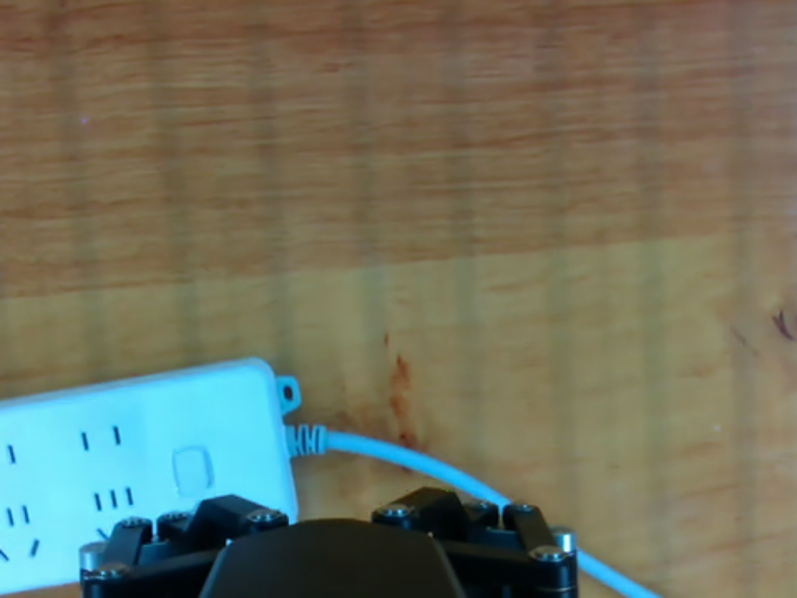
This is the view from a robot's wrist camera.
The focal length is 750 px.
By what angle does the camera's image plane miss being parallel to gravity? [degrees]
81°
